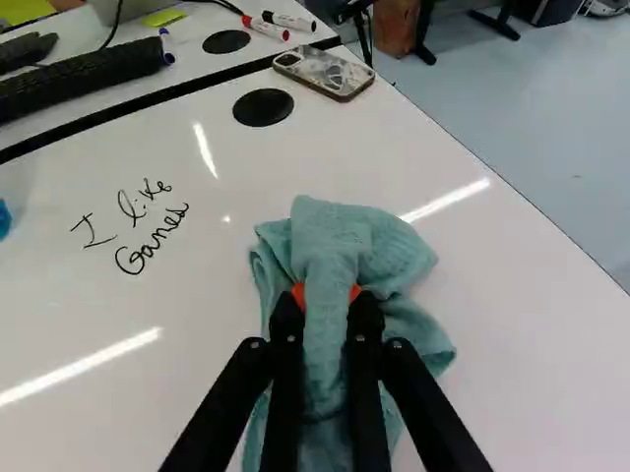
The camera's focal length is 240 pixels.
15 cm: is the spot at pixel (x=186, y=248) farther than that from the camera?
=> Yes.
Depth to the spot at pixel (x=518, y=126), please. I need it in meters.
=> 1.443 m.
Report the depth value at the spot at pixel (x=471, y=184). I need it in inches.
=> 10.3 in.
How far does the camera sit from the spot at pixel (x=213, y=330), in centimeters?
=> 19.9 cm.
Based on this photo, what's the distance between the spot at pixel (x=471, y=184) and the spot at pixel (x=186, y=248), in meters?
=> 0.312 m.
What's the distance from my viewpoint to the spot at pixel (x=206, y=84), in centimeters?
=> 38.8 cm.
